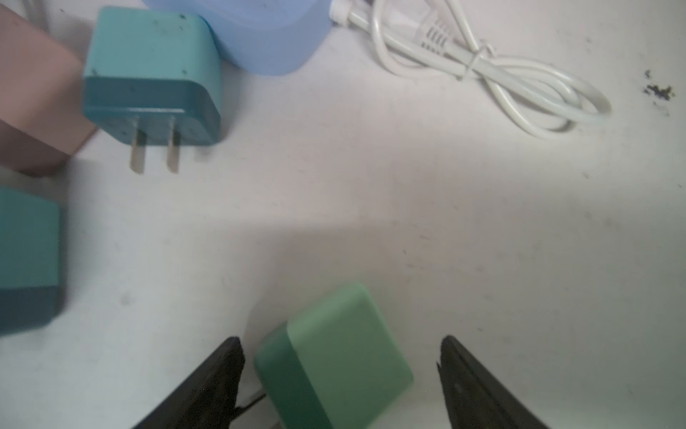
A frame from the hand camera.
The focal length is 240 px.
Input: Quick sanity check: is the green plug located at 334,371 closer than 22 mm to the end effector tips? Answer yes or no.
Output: Yes
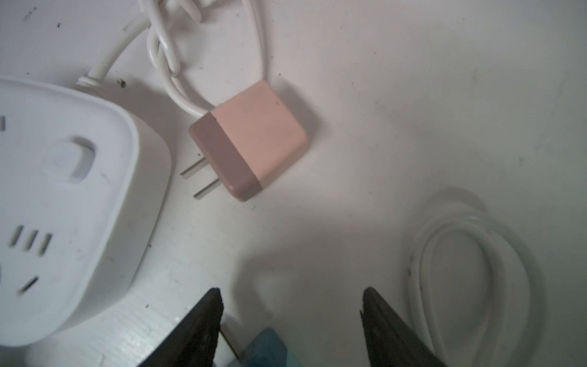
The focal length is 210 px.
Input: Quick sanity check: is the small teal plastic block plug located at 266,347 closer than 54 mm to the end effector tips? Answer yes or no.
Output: Yes
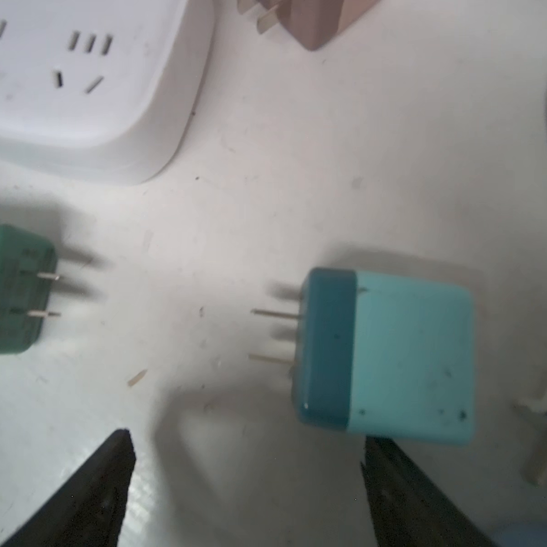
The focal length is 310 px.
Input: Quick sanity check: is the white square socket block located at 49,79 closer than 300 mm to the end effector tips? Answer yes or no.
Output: Yes
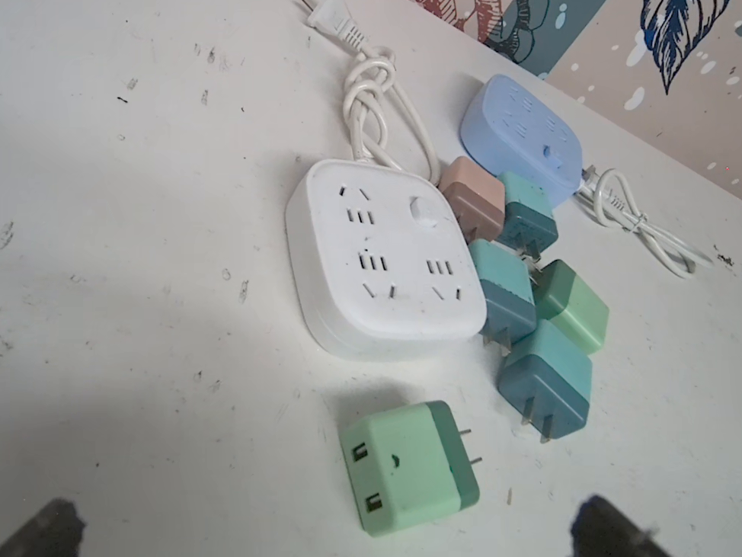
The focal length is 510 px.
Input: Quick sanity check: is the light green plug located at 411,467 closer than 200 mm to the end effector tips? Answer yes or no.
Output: Yes
